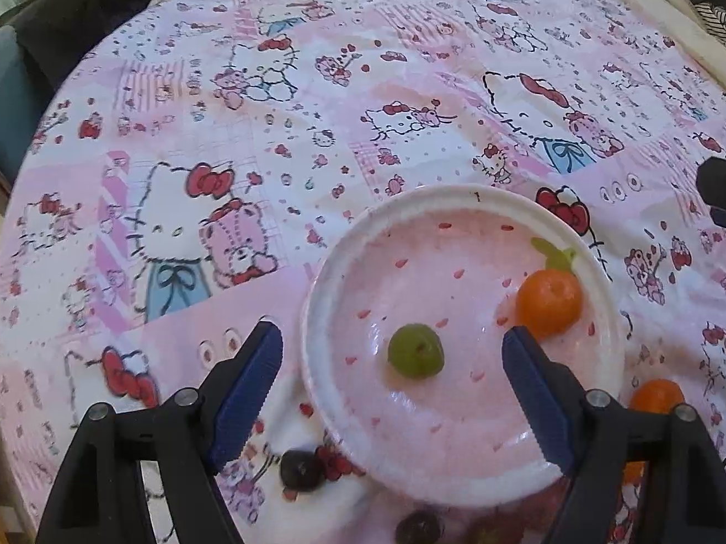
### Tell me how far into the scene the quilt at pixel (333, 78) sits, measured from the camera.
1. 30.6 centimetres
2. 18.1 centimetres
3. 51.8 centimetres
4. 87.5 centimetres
1

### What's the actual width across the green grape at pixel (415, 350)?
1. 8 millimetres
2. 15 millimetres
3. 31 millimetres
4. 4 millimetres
3

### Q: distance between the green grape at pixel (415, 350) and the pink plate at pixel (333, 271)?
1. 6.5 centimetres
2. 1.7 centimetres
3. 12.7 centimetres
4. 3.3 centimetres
1

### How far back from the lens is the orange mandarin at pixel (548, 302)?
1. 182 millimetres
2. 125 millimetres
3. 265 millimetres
1

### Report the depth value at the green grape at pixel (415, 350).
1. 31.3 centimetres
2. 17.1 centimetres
2

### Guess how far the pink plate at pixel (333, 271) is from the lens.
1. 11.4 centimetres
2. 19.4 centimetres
2

